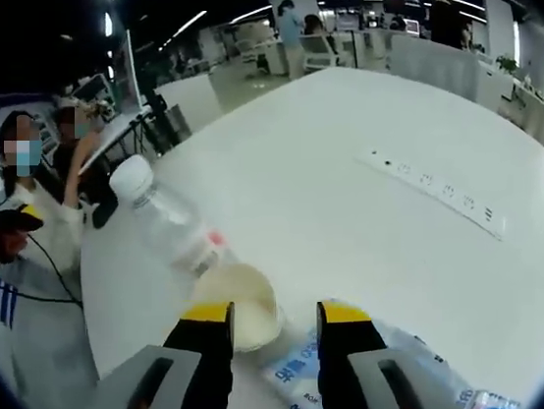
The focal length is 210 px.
Compared with the long white power strip near (430, 191), is pixel (247, 34) closer to the camera?
No
From this vantage point, how far off is pixel (371, 168)? Give it in m.
0.304
How far into the scene is pixel (299, 253), counting from the camera? Give it in m.
0.241
Looking at this photo, what's the depth of pixel (177, 138)? Give it in m.
0.674
Work out how far pixel (219, 252) is from pixel (247, 34). Give it in m.
4.972
does pixel (251, 194) sit further than 0.54 m away from the lens
No
If you stretched a string from pixel (184, 197) straight to the long white power strip near (430, 191), how long would it be? Give it in m.
0.425
